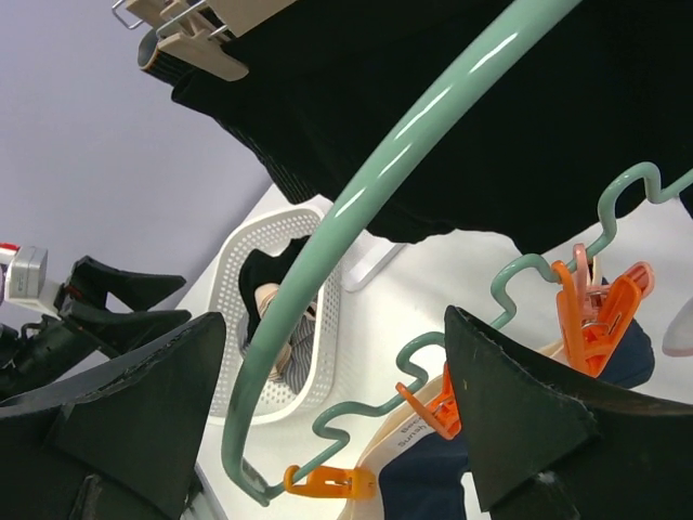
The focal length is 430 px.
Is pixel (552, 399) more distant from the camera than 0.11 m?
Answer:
No
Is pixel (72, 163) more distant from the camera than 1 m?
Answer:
No
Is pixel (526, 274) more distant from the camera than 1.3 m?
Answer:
No
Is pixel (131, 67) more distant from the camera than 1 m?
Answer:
No
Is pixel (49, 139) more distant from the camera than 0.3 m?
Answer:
Yes
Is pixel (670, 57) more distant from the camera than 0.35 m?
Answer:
No
